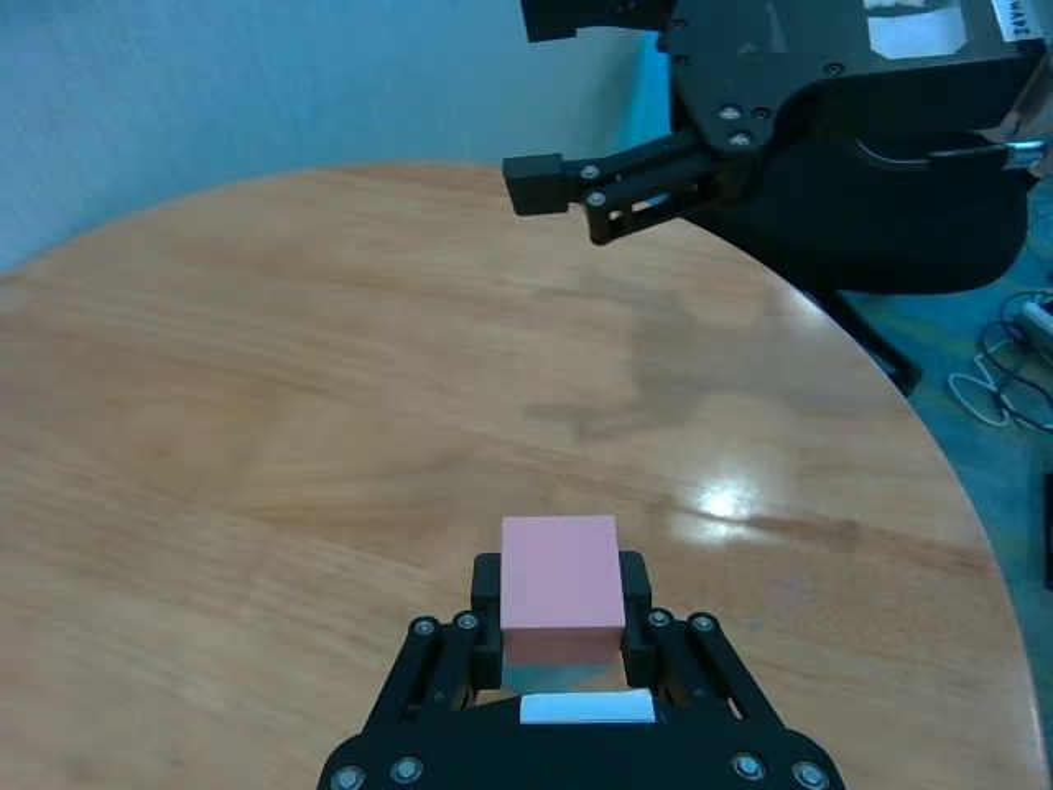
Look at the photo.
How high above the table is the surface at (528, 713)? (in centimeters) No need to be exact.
Approximately 15 cm
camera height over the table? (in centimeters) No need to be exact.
Approximately 26 cm
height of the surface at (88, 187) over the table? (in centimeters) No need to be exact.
Approximately 2 cm
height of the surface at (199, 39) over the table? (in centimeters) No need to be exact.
Approximately 7 cm
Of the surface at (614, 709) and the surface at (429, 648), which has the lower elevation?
The surface at (429, 648)
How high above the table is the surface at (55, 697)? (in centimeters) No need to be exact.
Approximately 0 cm
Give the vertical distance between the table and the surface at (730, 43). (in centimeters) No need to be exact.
Approximately 18 cm
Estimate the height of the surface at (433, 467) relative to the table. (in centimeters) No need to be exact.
Approximately 0 cm
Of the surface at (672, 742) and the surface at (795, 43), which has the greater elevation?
The surface at (795, 43)
